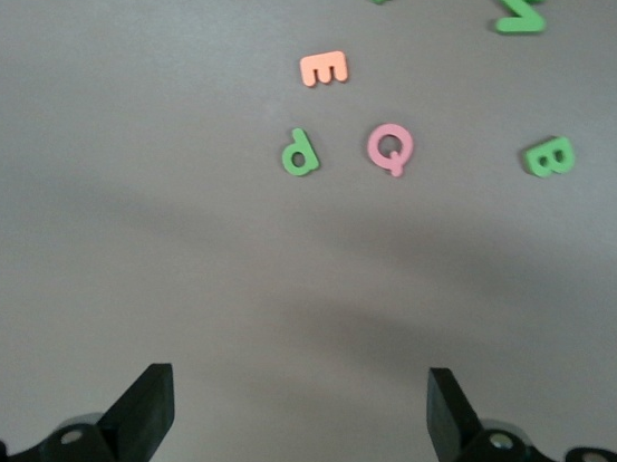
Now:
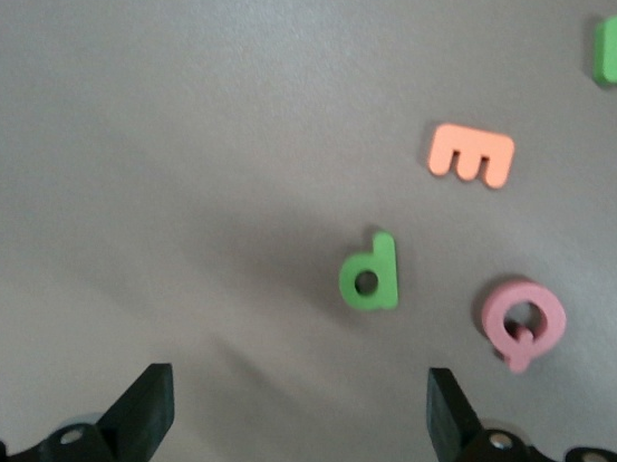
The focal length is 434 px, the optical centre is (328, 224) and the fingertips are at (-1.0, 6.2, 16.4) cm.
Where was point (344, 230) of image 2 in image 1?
[275, 135]
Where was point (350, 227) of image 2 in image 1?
[278, 131]
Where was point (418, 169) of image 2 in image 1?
[301, 87]
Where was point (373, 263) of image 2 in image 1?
[297, 147]
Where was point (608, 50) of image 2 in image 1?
out of view
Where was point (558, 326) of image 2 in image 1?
[408, 141]
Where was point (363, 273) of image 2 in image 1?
[294, 155]
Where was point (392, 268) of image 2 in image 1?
[308, 146]
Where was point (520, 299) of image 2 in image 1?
[382, 135]
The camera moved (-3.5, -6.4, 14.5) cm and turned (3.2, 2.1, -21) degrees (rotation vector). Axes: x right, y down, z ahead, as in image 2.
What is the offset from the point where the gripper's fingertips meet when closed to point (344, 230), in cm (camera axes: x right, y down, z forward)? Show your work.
Same point in image 1: (275, 135)
Lens distortion: small
Without the rotation = (275, 135) rotated by (-3.2, -2.1, 21) degrees = (291, 143)
Parallax in y = 143 − 230 = -87 px
Pixels from centre = 143 − 224 = -81 px
Depth = (focal length × move down − pixels from centre × move ahead) ÷ parallax = (434 × (-6.4) − (-81) × 14.5) ÷ (-87) = (-2777.6 − (-1174.5)) ÷ (-87) = -1603.1 ÷ (-87) = 18.4 cm
Right of the camera = (x − centre x) × depth ÷ focal length = (344 − 328) × 18.4 ÷ 434 = 0.7 cm
Down from the camera = (y − centre y) × depth ÷ focal length = (230 − 224) × 18.4 ÷ 434 = 0.3 cm
Offset = (right, down, depth) − fingertips = (0.7, 0.3, 18.4) − (-1.0, 6.2, 16.4) = (1.7, -5.9, 2.0) cm
Is that point where the fingertips would close? no
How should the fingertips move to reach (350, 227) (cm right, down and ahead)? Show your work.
Same point in image 1: (278, 131)
Lens distortion: small
Without the rotation = (278, 131) rotated by (-3.2, -2.1, 21) degrees = (295, 141)
Parallax in y = 141 − 227 = -86 px
Pixels from centre = 141 − 224 = -83 px
Depth = (focal length × move down − pixels from centre × move ahead) ÷ parallax = (434 × (-6.4) − (-83) × 14.5) ÷ (-86) = (-2777.6 − (-1203.5)) ÷ (-86) = -1574.1 ÷ (-86) = 18.3 cm
Right of the camera = (x − centre x) × depth ÷ focal length = (350 − 328) × 18.3 ÷ 434 = 0.9 cm
Down from the camera = (y − centre y) × depth ÷ focal length = (227 − 224) × 18.3 ÷ 434 = 0.1 cm
Offset = (right, down, depth) − fingertips = (0.9, 0.1, 18.3) − (-1.0, 6.2, 16.4) = (1.9, -6.1, 1.9) cm
Is that point where the fingertips would close? no
